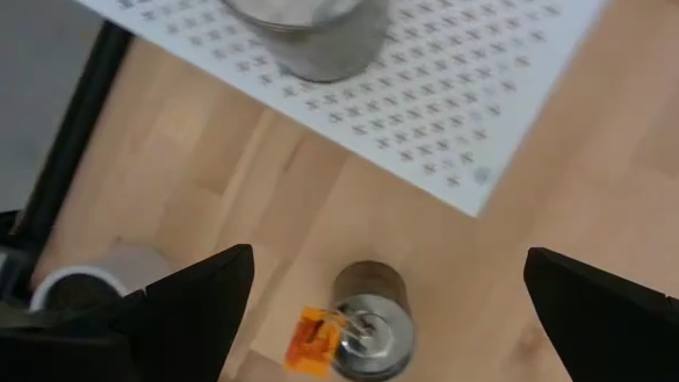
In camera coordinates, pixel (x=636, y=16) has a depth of 332 mm.
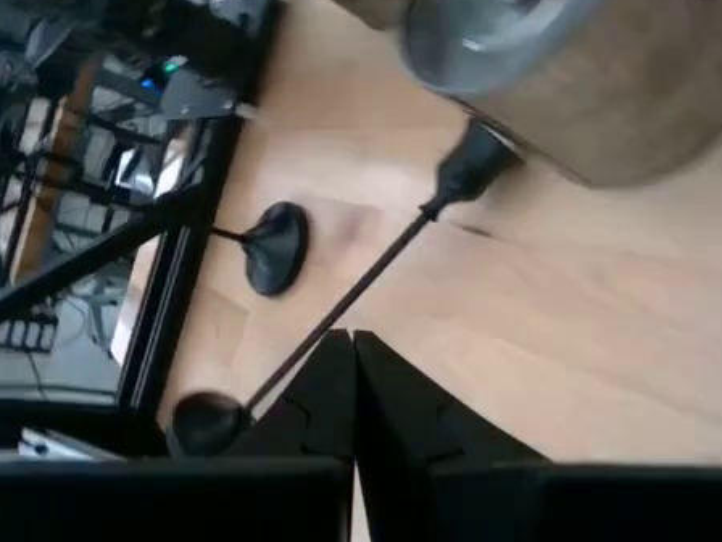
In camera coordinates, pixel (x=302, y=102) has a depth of 393 mm.
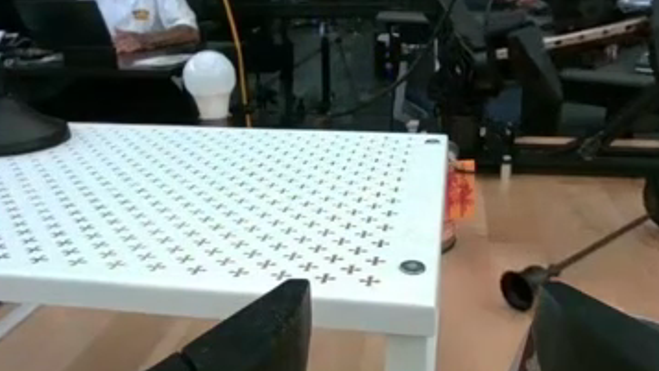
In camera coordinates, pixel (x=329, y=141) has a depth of 393 mm.
